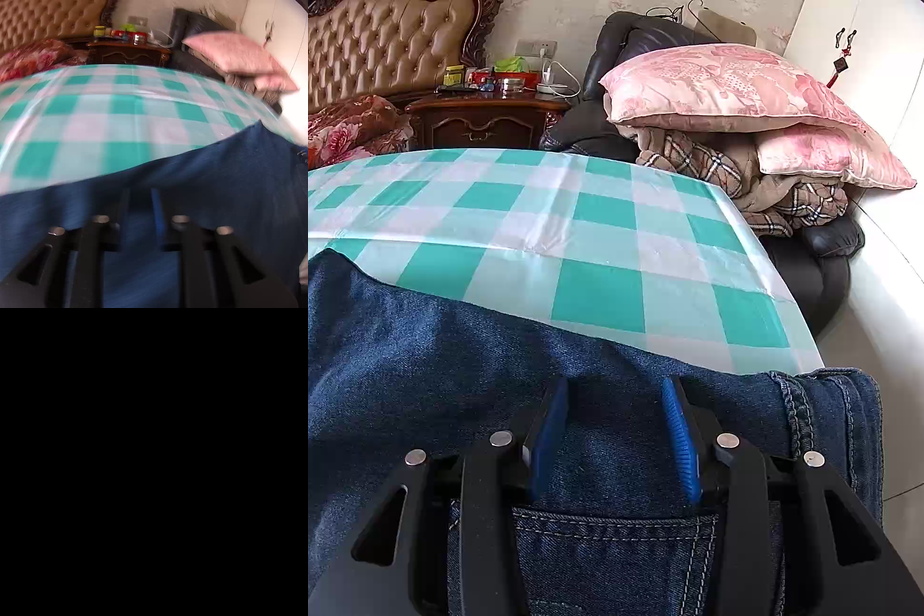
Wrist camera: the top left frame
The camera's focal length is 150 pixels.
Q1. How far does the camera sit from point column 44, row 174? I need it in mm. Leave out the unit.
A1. 125

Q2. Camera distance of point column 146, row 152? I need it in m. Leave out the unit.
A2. 0.172

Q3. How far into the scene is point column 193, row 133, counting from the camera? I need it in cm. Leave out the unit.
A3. 21.6

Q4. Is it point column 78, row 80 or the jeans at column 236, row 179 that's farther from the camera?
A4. point column 78, row 80

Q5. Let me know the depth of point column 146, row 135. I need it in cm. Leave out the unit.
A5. 19.0

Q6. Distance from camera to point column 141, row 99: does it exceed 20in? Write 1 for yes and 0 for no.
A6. 0

